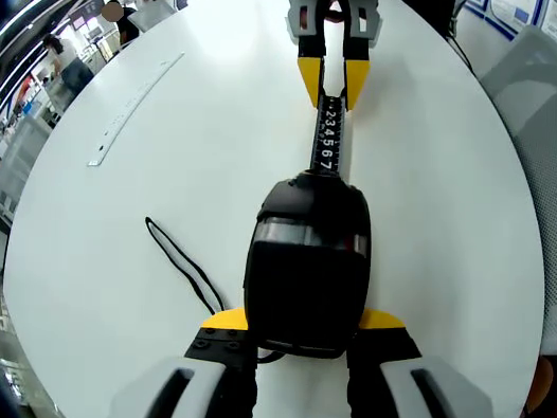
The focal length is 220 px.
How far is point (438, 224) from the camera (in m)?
0.162
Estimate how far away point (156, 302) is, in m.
0.139
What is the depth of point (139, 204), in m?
0.178
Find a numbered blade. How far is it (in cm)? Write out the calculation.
Position in the image: (327, 142)
Edges: (316, 133), (342, 136)
Span in pixels = √((342 - 316)² + (136 - 133)²) = 26 px
Real span ≈ 2.2 cm
Depth = focal length × real span / span in pixels = 220 × 2.2 / 26 = 18.6 cm
